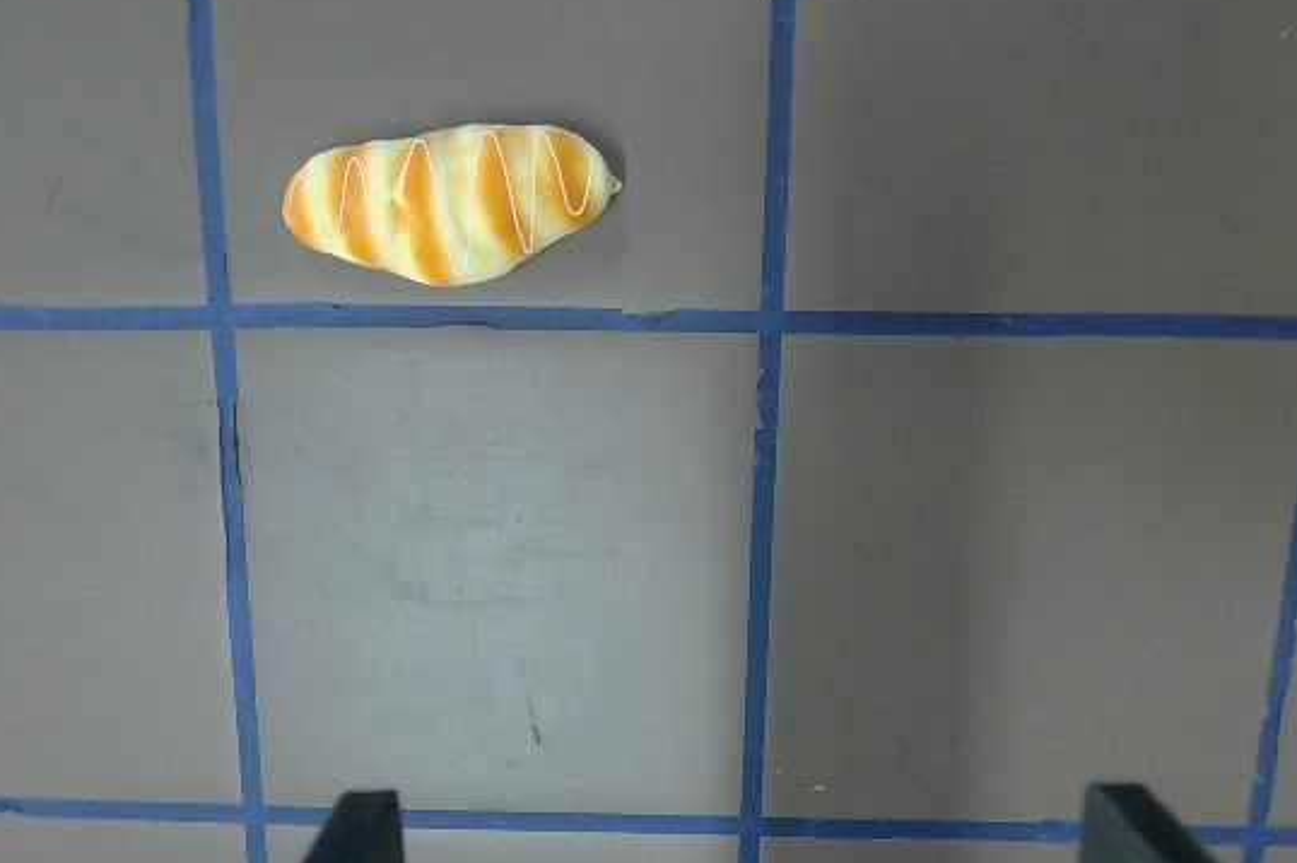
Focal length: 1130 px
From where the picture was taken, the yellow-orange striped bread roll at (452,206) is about 17.5 inches away.
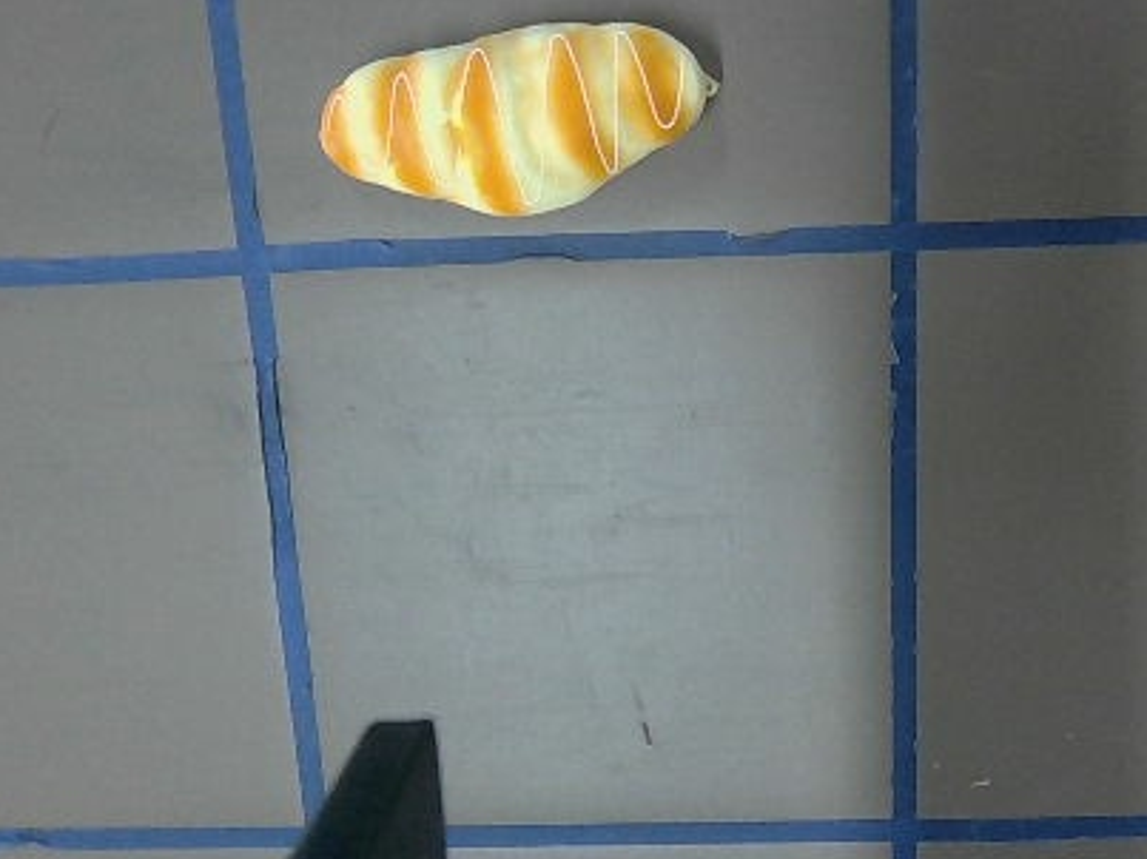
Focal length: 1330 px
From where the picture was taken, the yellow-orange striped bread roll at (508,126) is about 17.4 inches away.
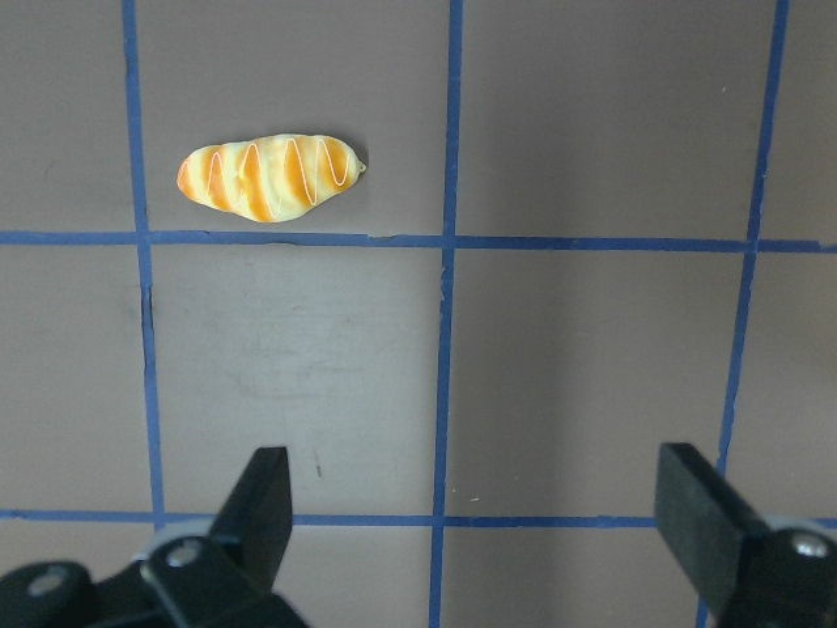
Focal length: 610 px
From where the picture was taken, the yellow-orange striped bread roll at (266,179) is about 17.1 inches away.
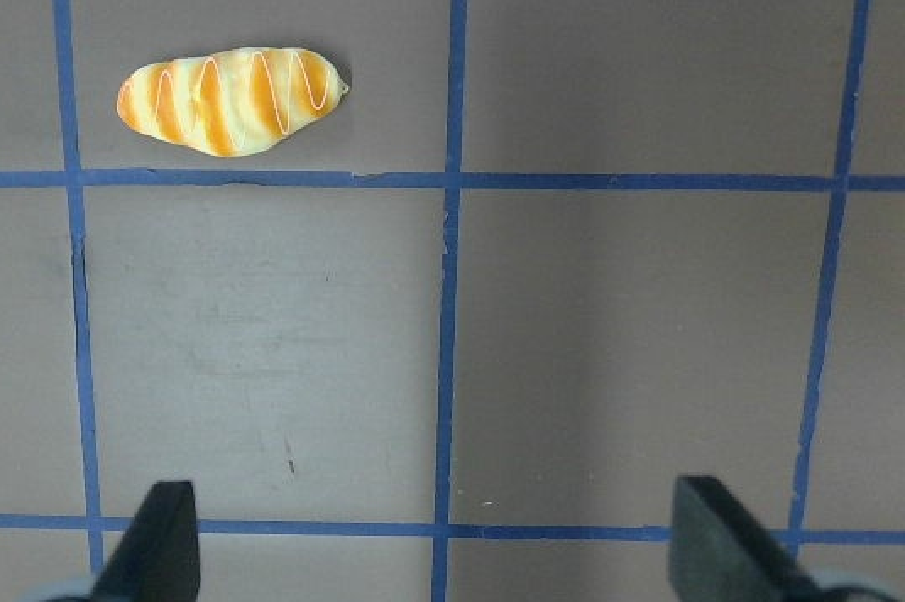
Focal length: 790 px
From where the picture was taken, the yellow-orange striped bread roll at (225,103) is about 17.9 inches away.
